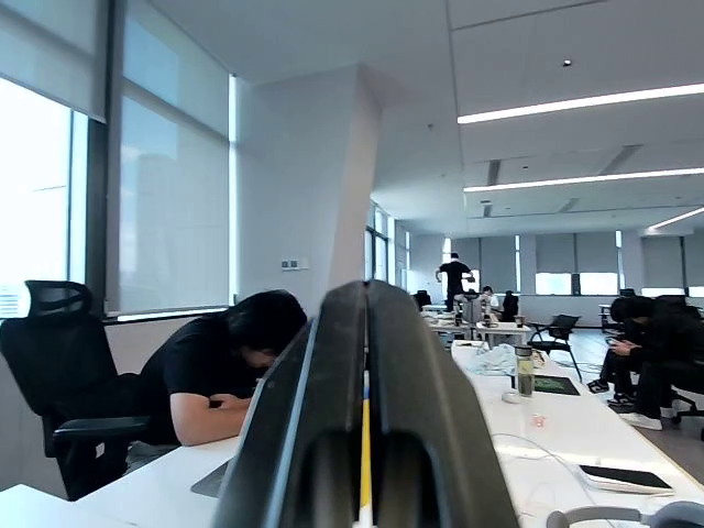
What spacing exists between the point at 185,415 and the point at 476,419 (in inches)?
39.98

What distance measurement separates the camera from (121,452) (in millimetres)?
923

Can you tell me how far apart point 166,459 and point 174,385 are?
0.658ft

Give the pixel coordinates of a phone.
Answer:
[625,476]

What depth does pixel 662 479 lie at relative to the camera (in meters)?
0.669

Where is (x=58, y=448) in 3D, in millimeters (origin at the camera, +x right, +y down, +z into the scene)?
(-821, 463, 909)

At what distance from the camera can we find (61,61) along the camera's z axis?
1.668 metres

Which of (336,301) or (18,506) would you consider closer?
(336,301)

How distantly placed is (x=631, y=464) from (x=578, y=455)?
103 millimetres

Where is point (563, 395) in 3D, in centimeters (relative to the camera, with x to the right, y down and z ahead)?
(76.2, 42.6, 123.5)

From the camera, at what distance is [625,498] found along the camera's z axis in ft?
2.005

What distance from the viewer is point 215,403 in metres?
0.958

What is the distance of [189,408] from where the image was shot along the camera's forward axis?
0.897 meters

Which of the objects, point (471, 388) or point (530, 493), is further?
point (530, 493)

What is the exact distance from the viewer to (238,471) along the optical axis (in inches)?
2.12

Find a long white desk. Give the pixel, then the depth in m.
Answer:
(549,435), 0.894 m

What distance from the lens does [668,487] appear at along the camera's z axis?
63.9 cm

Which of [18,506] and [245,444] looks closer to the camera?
[245,444]

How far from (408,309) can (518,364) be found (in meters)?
1.326

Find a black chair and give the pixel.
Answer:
(67, 364)

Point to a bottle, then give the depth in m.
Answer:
[526,373], 1.213 m
